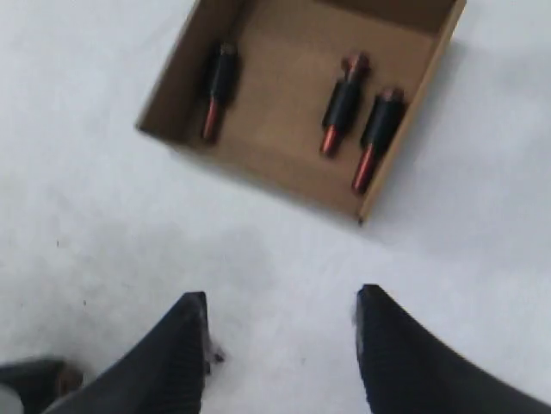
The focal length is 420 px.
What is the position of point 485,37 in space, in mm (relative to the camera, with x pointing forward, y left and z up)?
(268, -130, 95)

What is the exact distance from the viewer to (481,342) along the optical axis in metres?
0.247

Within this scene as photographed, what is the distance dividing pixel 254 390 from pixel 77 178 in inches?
7.28

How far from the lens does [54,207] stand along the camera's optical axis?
29.8cm

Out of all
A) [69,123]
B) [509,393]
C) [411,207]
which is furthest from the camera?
[69,123]

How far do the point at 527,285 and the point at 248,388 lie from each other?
0.580 feet

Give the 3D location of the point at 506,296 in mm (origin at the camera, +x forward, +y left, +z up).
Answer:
(247, -132, -62)

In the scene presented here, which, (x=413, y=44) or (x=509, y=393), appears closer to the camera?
(x=509, y=393)

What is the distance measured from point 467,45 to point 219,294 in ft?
0.733

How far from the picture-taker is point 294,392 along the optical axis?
0.852 feet

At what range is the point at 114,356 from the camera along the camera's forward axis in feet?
0.917

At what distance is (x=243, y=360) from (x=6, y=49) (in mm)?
284

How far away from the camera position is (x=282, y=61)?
0.286 metres

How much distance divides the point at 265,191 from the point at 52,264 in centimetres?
15.6

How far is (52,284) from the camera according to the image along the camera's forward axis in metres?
0.292

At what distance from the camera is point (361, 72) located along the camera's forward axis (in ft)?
0.903

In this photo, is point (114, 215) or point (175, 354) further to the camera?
point (114, 215)

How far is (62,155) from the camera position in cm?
30.2

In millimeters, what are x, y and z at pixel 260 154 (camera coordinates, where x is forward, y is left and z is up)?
(280, 12, 22)

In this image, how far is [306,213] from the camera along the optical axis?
27.1cm

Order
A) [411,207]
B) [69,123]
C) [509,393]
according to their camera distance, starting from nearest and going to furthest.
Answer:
[509,393], [411,207], [69,123]

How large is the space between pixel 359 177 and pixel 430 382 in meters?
0.198

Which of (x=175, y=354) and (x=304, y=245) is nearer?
(x=175, y=354)
